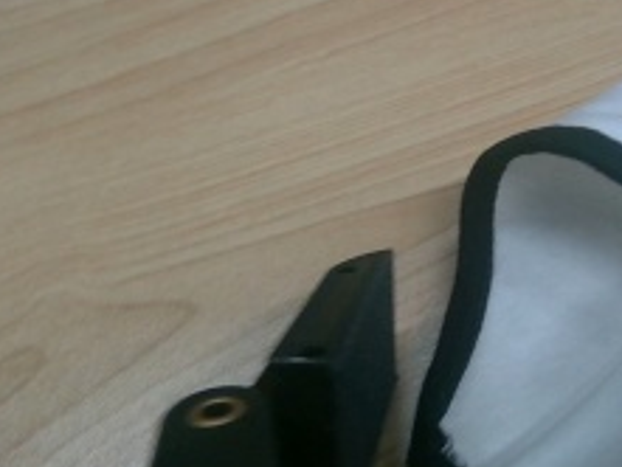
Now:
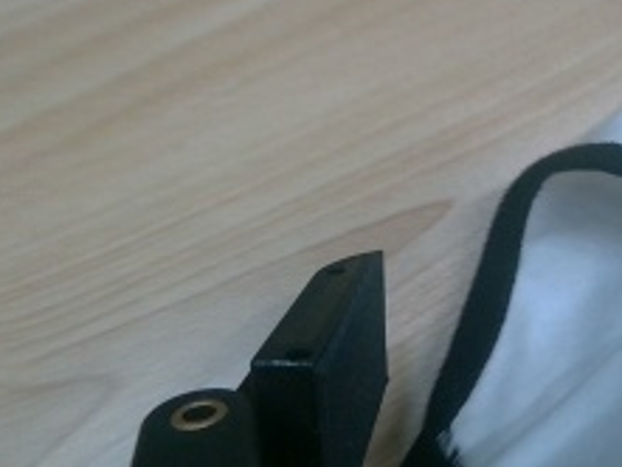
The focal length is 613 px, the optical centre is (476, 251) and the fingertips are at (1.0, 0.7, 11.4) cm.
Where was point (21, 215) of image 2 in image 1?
[119, 151]
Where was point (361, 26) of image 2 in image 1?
[446, 13]
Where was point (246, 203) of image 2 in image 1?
[329, 158]
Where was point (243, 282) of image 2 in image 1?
[322, 229]
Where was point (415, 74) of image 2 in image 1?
[495, 58]
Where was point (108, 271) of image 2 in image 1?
[196, 207]
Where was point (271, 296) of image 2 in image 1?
[348, 245]
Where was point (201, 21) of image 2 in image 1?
out of view
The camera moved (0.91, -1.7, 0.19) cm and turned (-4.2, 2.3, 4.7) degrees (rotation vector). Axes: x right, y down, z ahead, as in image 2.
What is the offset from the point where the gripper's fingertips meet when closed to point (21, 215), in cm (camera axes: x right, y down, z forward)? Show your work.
Same point in image 1: (119, 151)
Lens distortion: small
Without the rotation = (119, 151) rotated by (4.2, -2.3, -4.7) degrees = (71, 133)
Disparity in y = 133 - 215 = -82 px
Pixels from centre = 133 - 251 = -118 px
Depth = (focal length * move down - pixels from centre * move ahead) / disparity = (613 * (-1.7) - (-118) * 0.19) / (-82) = (-1042.1 - (-22.42)) / (-82) = -1019.68 / (-82) = 12.4 cm
Right of the camera = (x - centre x) * depth / focal length = (21 - 476) * 12.4 / 613 = -9.2 cm
Down from the camera = (y - centre y) * depth / focal length = (215 - 251) * 12.4 / 613 = -0.7 cm
From the fingertips = (right, down, depth) - fingertips = (-9.2, -0.7, 12.4) - (1.0, 0.7, 11.4) = (-10.2, -1.4, 1.0) cm
Would the fingertips close on that exact spot? no
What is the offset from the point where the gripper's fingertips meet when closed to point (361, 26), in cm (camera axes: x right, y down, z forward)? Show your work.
Same point in image 1: (446, 13)
Lens distortion: small
Without the rotation = (446, 13) rotated by (4.2, -2.3, -4.7) degrees = (398, -37)
Disparity in y = -37 - 26 = -63 px
Pixels from centre = -37 - 251 = -288 px
Depth = (focal length * move down - pixels from centre * move ahead) / disparity = (613 * (-1.7) - (-288) * 0.19) / (-63) = (-1042.1 - (-54.72)) / (-63) = -987.38 / (-63) = 15.7 cm
Right of the camera = (x - centre x) * depth / focal length = (361 - 476) * 15.7 / 613 = -2.9 cm
Down from the camera = (y - centre y) * depth / focal length = (26 - 251) * 15.7 / 613 = -5.8 cm
From the fingertips = (right, down, depth) - fingertips = (-2.9, -5.8, 15.7) - (1.0, 0.7, 11.4) = (-3.9, -6.5, 4.3) cm
Would the fingertips close on that exact spot? no
